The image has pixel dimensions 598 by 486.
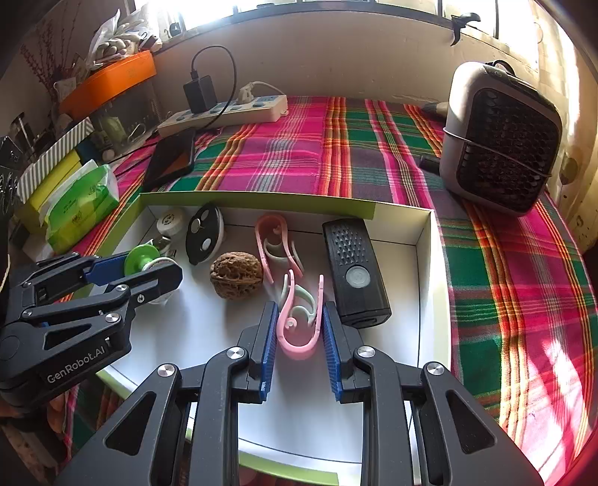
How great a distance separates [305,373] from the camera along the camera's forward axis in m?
0.111

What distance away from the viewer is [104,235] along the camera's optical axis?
8.04 inches

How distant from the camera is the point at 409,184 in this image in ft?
0.644

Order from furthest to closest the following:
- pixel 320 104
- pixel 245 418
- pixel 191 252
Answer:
pixel 320 104
pixel 191 252
pixel 245 418

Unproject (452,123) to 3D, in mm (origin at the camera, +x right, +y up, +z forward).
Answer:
(130, 107, 139)

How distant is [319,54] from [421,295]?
0.467 metres

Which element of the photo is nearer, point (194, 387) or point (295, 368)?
point (194, 387)

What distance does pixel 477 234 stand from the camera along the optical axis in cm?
15.2

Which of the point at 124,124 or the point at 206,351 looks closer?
the point at 206,351

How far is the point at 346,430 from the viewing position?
0.088 m

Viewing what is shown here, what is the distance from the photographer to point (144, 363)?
4.57 inches

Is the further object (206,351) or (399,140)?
(399,140)

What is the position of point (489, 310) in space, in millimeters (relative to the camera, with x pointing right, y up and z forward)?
(132, -41, 113)

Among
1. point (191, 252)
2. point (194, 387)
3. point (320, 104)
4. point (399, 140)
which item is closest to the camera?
point (194, 387)

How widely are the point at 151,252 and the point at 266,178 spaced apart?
0.127 meters

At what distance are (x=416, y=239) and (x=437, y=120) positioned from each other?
1.038 feet

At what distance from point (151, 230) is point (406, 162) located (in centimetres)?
27.4

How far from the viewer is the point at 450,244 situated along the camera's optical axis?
0.150 m

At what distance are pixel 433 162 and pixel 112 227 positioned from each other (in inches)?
14.94

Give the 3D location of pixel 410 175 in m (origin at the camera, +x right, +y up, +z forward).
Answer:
(0.113, 0.075, 0.201)

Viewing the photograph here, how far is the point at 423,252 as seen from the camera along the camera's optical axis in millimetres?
131

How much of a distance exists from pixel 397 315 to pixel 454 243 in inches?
3.22

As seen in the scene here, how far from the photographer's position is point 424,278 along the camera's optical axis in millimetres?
124
